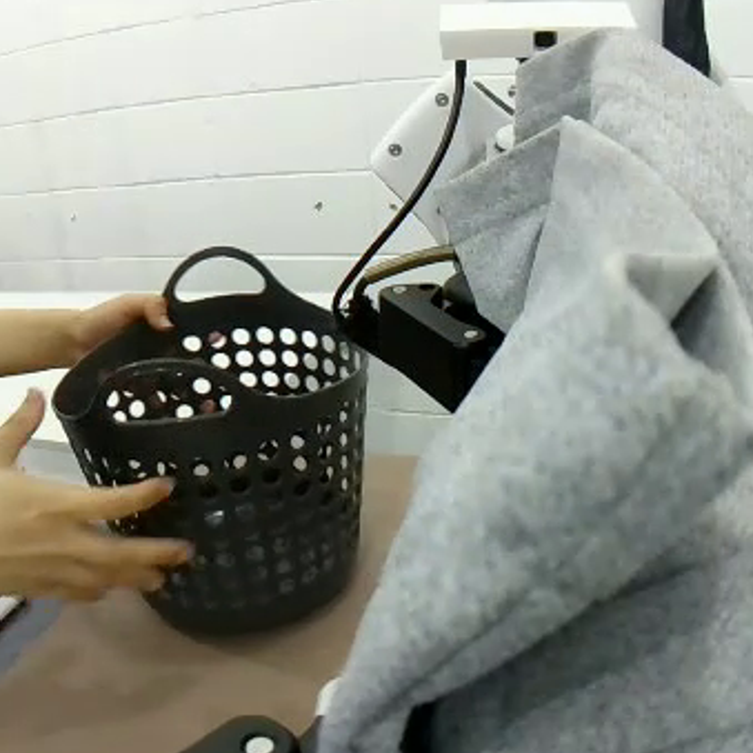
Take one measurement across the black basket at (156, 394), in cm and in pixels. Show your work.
Physical size ≈ 29.7 cm
Edge pixels: (166, 300), (322, 605)
Size in the image = √((322 − 166)² + (605 − 300)²) = 343 px
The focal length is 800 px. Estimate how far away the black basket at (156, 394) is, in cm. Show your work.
Depth = focal length × physical size ÷ size in the image = 800 × 29.7 ÷ 343 = 69.3 cm
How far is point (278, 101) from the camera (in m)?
1.720
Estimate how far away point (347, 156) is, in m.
1.717
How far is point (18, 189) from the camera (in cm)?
203.3
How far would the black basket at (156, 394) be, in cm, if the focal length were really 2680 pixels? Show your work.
Depth = focal length × physical size ÷ size in the image = 2680 × 29.7 ÷ 343 = 232.1 cm
